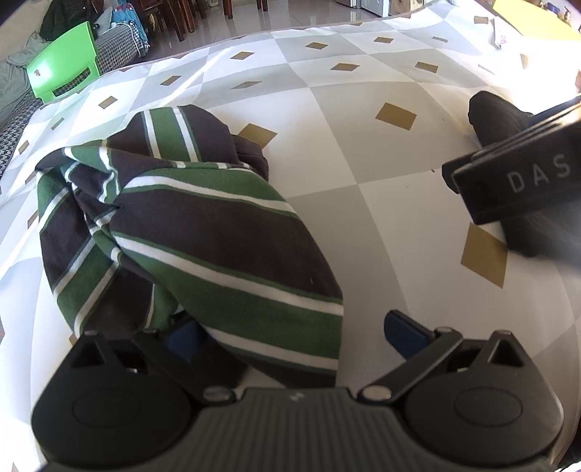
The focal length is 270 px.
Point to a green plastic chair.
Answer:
(62,69)

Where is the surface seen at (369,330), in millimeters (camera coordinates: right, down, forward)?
(47, 52, 165)

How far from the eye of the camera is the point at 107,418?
0.042 metres

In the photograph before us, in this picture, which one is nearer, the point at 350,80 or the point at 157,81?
the point at 350,80

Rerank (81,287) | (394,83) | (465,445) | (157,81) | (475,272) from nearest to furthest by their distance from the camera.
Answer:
1. (465,445)
2. (81,287)
3. (475,272)
4. (394,83)
5. (157,81)

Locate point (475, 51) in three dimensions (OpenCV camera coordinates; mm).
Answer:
(456, -507, 430)

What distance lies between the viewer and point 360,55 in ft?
1.409

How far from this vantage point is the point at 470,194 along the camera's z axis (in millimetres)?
70

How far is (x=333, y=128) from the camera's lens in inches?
10.51

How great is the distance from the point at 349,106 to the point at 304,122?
63mm

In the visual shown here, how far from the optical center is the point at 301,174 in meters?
0.237

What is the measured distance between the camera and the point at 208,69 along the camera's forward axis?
1.513ft

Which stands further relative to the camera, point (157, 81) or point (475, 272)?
point (157, 81)

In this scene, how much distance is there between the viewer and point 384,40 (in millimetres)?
474

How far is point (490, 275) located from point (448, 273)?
0.040 metres

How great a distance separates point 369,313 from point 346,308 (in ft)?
0.051

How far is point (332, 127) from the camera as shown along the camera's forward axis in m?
0.268

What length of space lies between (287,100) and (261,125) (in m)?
0.061
